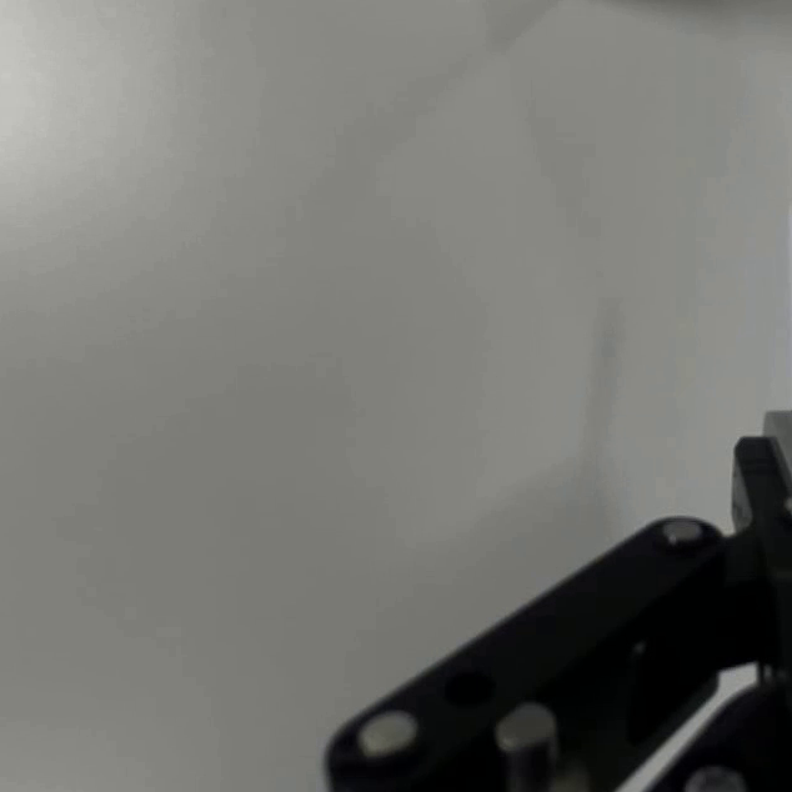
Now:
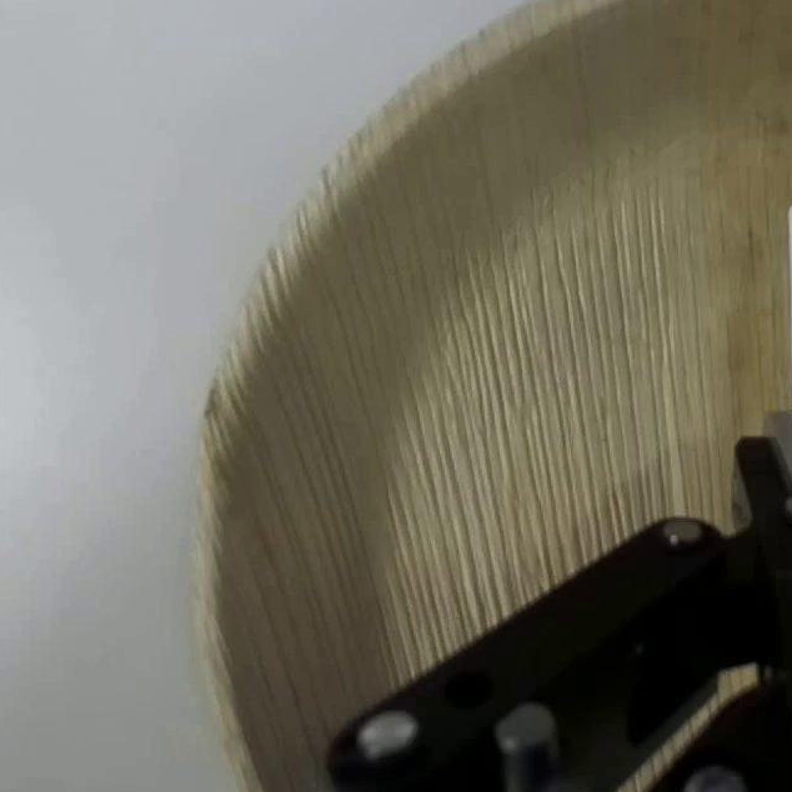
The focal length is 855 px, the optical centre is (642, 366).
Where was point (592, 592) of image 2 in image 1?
on the gripper
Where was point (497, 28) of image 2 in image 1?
out of view
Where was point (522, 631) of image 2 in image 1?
on the gripper
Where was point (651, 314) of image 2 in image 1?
out of view
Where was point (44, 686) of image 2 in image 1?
out of view
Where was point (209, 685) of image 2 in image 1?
out of view
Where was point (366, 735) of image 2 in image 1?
on the gripper
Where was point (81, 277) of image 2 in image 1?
out of view
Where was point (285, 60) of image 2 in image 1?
out of view
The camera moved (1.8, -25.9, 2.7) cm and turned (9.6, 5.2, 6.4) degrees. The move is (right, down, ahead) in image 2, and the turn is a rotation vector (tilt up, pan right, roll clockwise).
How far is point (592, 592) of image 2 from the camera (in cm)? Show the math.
In image 1: it moves with the camera, so can't triangulate
Depth ≈ 10.7 cm
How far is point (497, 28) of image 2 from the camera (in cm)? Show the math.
In image 1: out of view, so can't triangulate
Depth ≈ 15.4 cm
